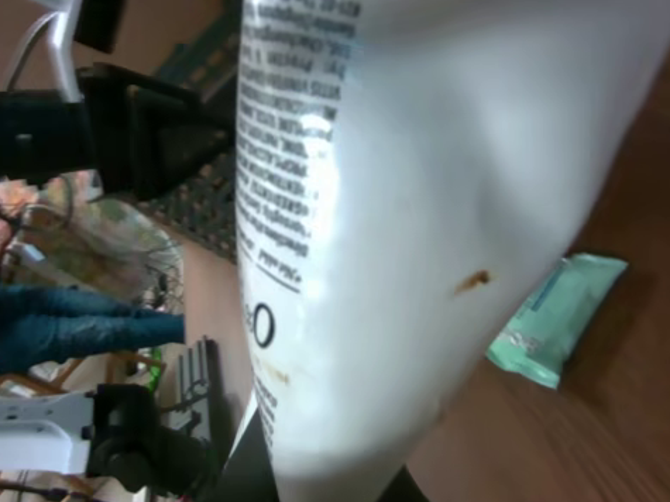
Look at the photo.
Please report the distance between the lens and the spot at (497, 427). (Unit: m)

0.388m

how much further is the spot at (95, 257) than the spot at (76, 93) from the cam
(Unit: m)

2.102m

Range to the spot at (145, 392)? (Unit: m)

0.482m

